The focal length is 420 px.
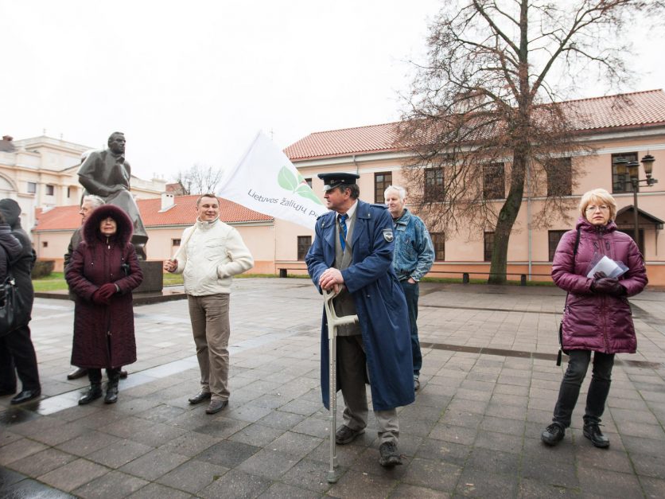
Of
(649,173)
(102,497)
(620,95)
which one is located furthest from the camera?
(620,95)

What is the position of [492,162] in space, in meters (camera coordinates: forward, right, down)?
(18.32, 7.02, -3.79)

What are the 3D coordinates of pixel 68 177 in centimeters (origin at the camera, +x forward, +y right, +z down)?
(6208, -3819, -1038)

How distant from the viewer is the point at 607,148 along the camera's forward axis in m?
23.1

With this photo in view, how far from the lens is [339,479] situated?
267 cm

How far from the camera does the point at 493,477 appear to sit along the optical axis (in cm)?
266

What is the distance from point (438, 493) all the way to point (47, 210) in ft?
211

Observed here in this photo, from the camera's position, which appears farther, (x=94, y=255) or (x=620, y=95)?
(x=620, y=95)

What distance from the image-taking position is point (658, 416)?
3.62 meters

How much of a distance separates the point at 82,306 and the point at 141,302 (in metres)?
7.58

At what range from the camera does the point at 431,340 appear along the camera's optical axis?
7048mm

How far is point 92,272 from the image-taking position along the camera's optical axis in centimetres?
417

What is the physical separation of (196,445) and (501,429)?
7.85 ft

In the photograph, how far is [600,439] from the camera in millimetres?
3041

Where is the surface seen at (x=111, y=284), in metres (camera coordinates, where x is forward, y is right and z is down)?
(4.10, -2.11, 0.34)

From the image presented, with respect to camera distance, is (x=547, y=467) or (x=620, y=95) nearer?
(x=547, y=467)

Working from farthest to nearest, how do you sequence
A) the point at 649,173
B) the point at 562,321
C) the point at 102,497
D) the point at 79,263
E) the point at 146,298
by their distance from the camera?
the point at 649,173, the point at 146,298, the point at 79,263, the point at 562,321, the point at 102,497

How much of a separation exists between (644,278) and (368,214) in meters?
2.11

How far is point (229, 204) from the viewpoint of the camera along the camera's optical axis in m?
37.0

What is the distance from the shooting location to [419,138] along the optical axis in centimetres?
1959

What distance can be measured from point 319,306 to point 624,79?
57.8 ft

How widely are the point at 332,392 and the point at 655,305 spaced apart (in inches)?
571

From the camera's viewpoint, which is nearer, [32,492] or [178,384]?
[32,492]
